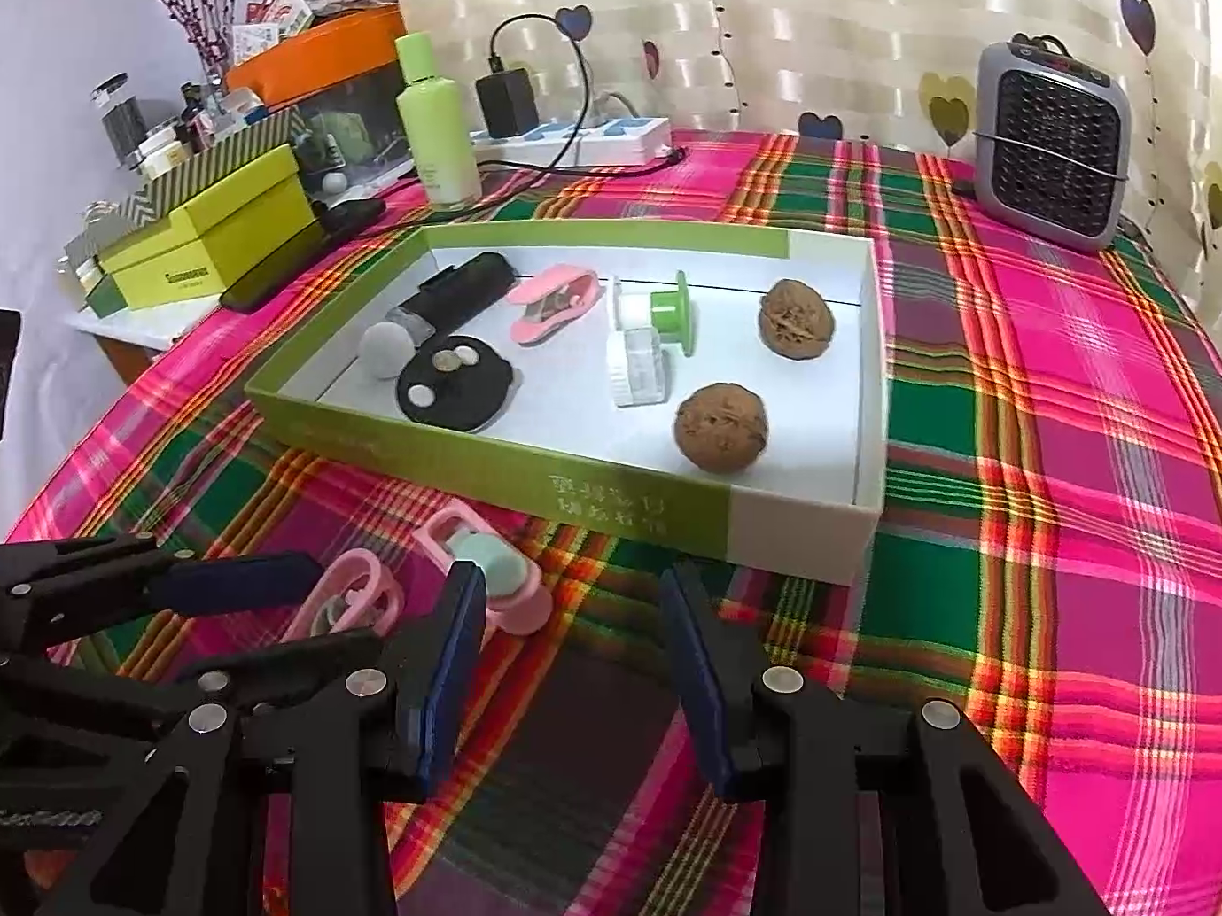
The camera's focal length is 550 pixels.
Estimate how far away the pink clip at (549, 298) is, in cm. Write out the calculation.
Actual size ≈ 2.5 cm
Endpoints: (535, 276), (565, 324)
Size in the image = √((565 − 535)² + (324 − 276)²) = 57 px
Distance from the camera = focal length × actual size ÷ size in the image = 550 × 2.5 ÷ 57 = 24.1 cm
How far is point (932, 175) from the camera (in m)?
0.332
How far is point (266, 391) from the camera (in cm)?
20.2
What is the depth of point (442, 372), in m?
0.209
